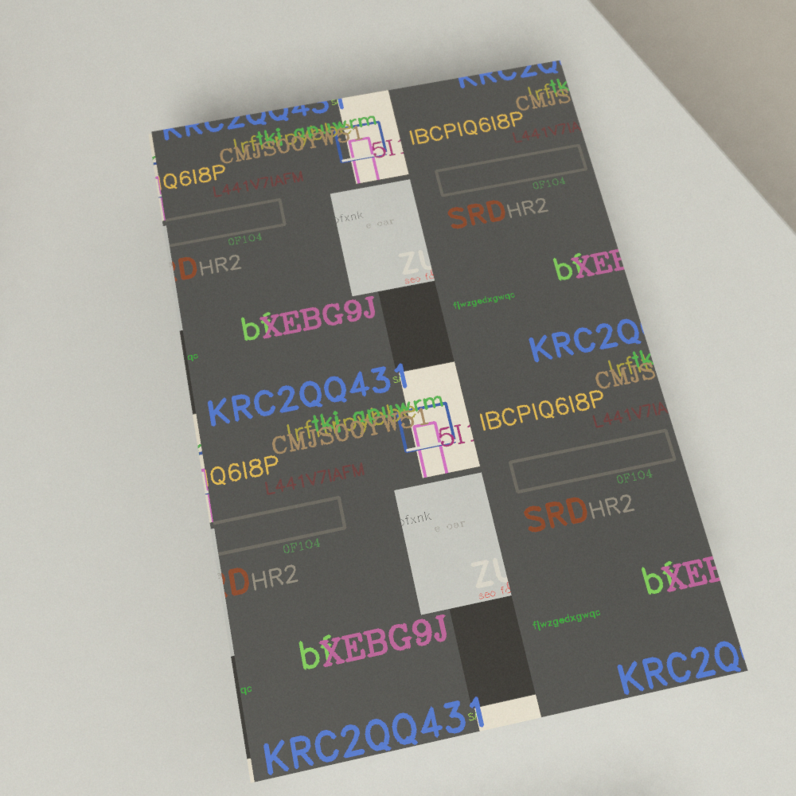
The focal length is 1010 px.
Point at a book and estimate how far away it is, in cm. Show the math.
Location: (427, 422)
Opposite edges: (356, 95), (499, 726)
Size in the image = √((499 - 356)² + (726 - 95)²) = 647 px
Physical size ≈ 17.3 cm
Depth = focal length · physical size / size in the image = 1010 · 17.3 / 647 = 27.0 cm
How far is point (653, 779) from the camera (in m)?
0.26
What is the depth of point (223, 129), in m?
0.28
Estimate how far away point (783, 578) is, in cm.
27.8
